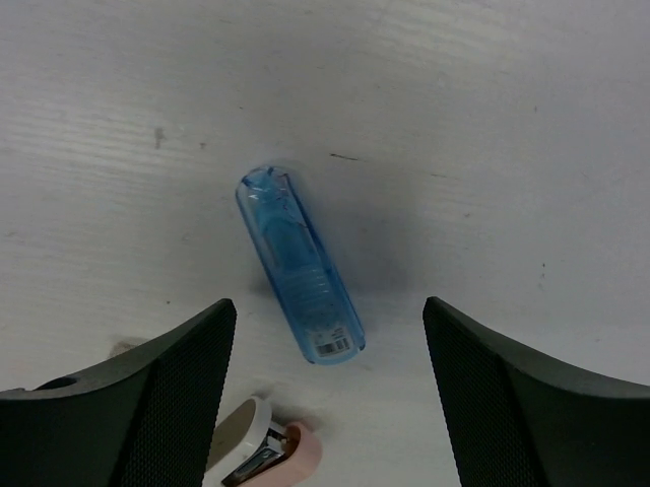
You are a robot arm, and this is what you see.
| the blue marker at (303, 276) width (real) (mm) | 22 |
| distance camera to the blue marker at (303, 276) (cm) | 14.2 |
